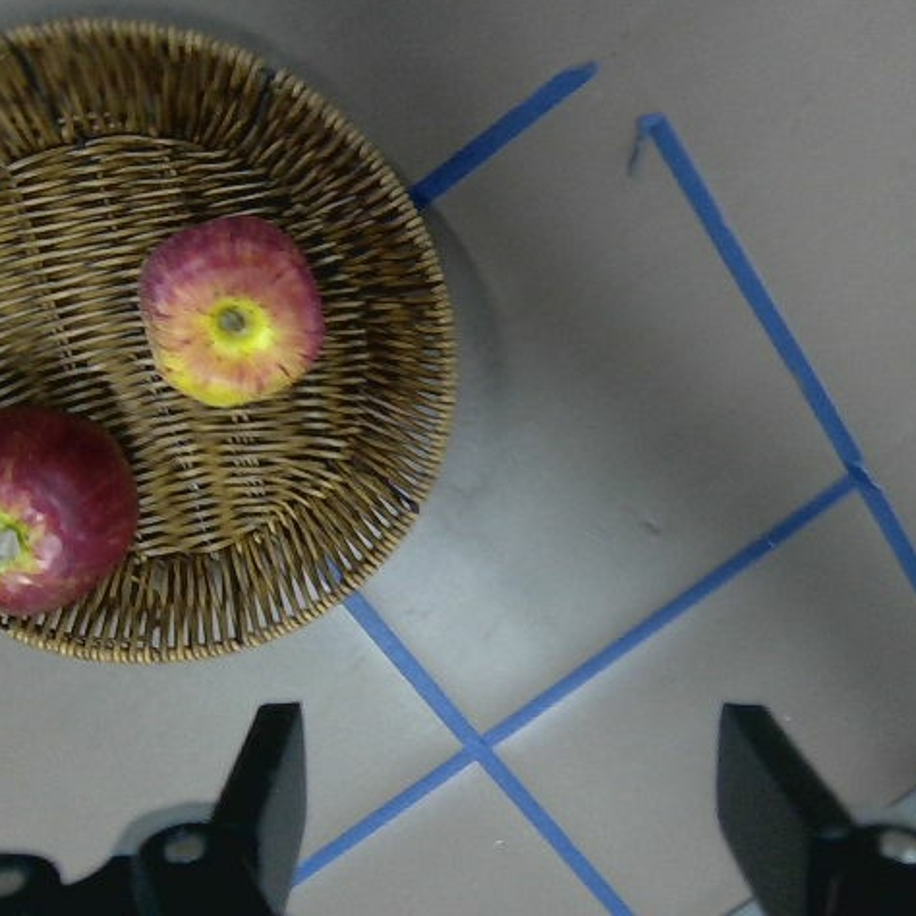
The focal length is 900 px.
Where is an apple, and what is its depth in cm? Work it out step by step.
Position in the image: (31, 505)
Edge pixels: (32, 408), (32, 613)
Size in pixels = 613 - 408 = 205 px
Actual size ≈ 7.7 cm
Depth = focal length * actual size / size in pixels = 900 * 7.7 / 205 = 33.8 cm
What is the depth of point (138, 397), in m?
0.388
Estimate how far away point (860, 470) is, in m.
0.450
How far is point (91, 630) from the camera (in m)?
0.389
